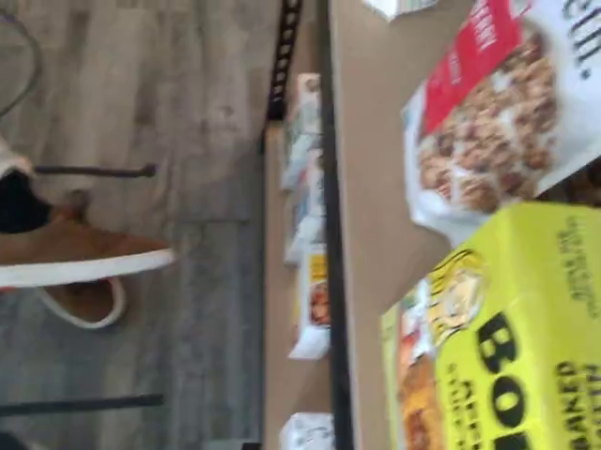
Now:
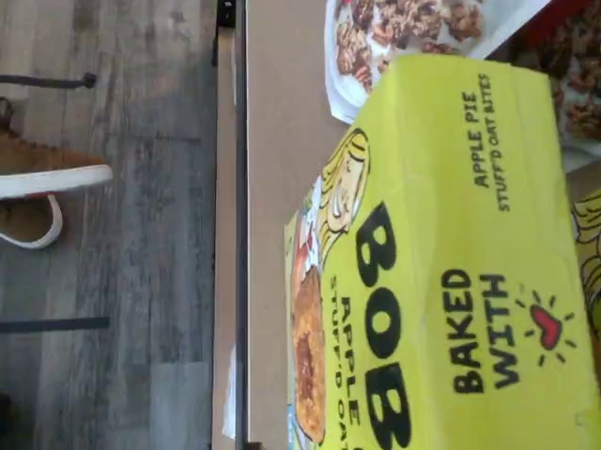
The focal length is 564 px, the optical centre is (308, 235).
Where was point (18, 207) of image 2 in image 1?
[84, 288]
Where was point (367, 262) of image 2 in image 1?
[490, 355]
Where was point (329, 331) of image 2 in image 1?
[447, 408]
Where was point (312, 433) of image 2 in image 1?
out of view
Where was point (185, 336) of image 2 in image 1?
[236, 411]
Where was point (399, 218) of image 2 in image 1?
[520, 324]
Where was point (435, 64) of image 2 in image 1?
[534, 210]
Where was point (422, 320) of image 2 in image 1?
[546, 400]
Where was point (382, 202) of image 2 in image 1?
[502, 311]
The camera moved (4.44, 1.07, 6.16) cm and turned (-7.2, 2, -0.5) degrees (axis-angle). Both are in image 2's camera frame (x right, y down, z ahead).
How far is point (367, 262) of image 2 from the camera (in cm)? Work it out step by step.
Match in image 1: (490, 355)
Lens distortion: small
Without the rotation = (490, 355) rotated by (7.2, -2, 0.5) degrees = (465, 283)
Disparity in x = 465 - 367 = 98 px
Pixels from centre = 465 - 308 = 157 px
Depth = (focal length * move right - pixels from centre * move ahead) / disparity = (564 * 4.44 - 157 * 6.16) / 98 = (2504.16 - 967.12) / 98 = 1537.04 / 98 = 15.7 cm
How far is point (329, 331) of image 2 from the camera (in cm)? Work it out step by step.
Match in image 1: (447, 408)
Lens distortion: small
Without the rotation = (447, 408) rotated by (7.2, -2, 0.5) degrees = (421, 333)
Disparity in x = 421 - 329 = 92 px
Pixels from centre = 421 - 308 = 113 px
Depth = (focal length * move right - pixels from centre * move ahead) / disparity = (564 * 4.44 - 113 * 6.16) / 92 = (2504.16 - 696.08) / 92 = 1808.08 / 92 = 19.7 cm
